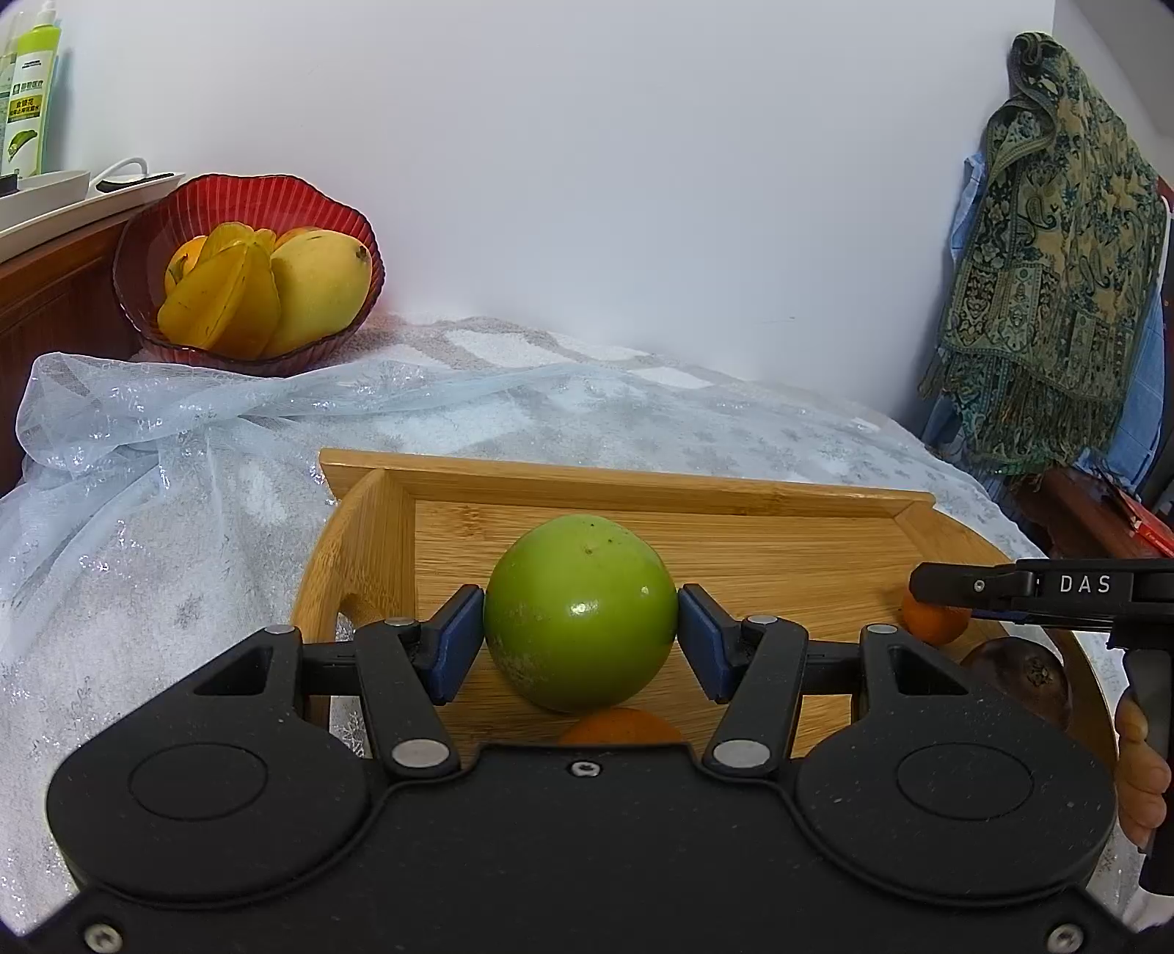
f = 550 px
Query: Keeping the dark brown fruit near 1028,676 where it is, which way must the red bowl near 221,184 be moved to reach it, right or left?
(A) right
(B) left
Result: A
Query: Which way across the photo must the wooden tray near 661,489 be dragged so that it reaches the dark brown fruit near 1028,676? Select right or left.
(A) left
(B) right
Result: B
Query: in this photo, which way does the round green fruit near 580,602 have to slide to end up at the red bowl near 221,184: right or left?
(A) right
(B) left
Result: B
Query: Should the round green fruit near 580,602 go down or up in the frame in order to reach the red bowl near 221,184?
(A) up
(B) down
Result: A
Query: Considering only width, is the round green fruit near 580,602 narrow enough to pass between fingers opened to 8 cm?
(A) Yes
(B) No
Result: A
